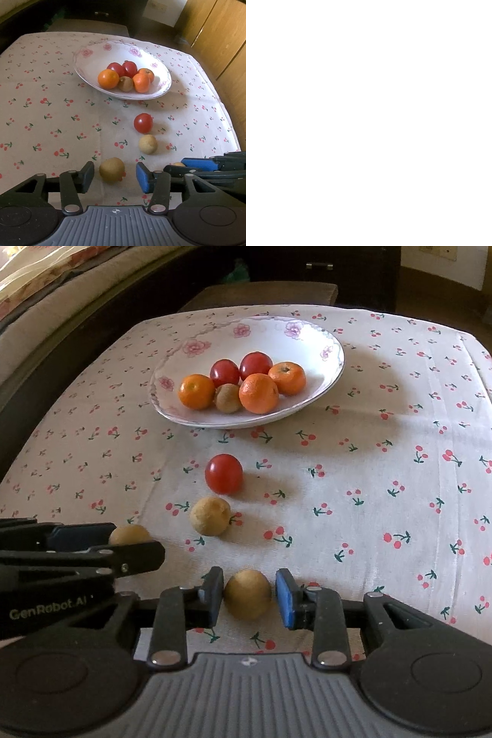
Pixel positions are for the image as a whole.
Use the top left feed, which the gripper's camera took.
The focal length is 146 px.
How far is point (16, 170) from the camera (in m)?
0.147
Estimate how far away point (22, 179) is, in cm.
14.4
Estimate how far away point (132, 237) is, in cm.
4.4
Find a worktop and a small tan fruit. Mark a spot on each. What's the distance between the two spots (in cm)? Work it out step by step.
Worktop: at (19, 117), depth ≈ 18.2 cm
Small tan fruit: at (112, 171), depth ≈ 14.8 cm
Difference in the image plane ≈ 15.4 cm
Depth difference = 18.2 − 14.8 = 3.4 cm
Total distance = √(difference in the image plane² + depth difference²) = √(15.4² + 3.4²) = 15.8 cm
